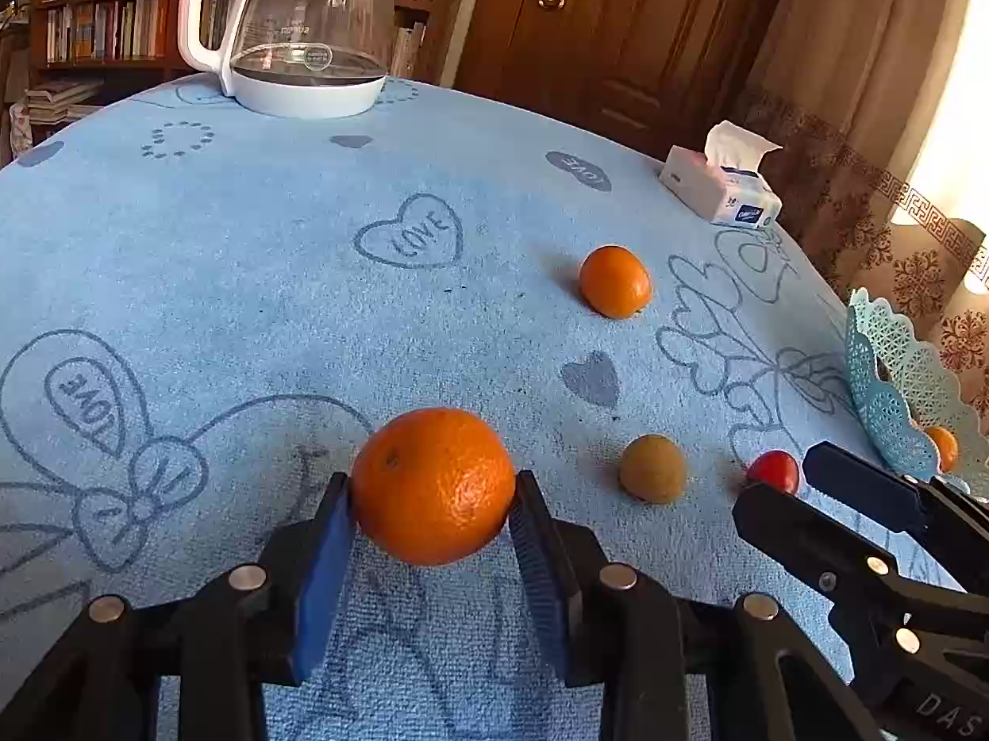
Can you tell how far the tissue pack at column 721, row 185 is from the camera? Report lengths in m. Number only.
0.398
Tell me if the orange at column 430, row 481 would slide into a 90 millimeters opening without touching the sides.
yep
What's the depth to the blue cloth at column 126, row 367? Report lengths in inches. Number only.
6.2
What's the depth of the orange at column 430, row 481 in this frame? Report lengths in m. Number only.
0.100
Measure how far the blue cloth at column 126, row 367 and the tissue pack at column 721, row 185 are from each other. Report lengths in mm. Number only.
499
